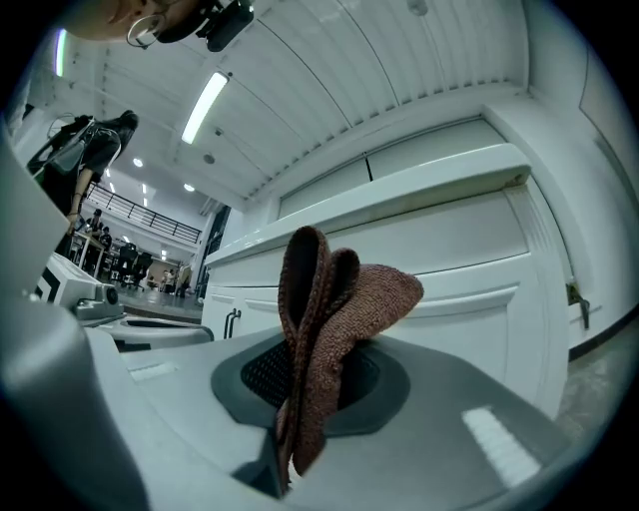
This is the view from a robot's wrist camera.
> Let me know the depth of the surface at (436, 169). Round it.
16 cm
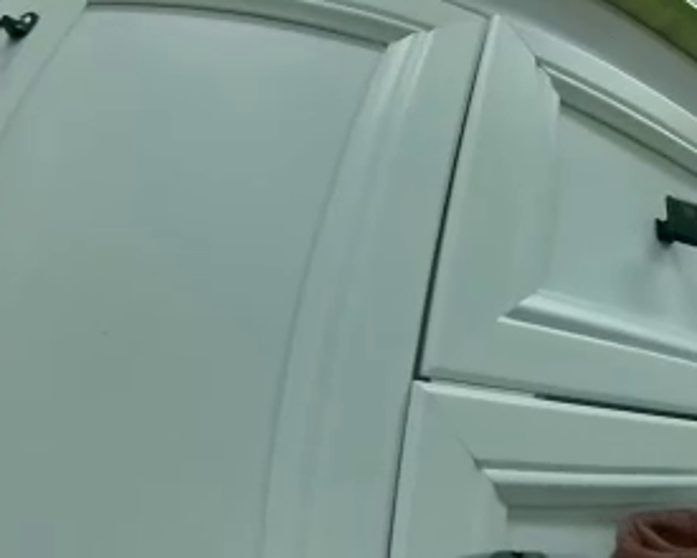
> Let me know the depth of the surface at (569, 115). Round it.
20 cm
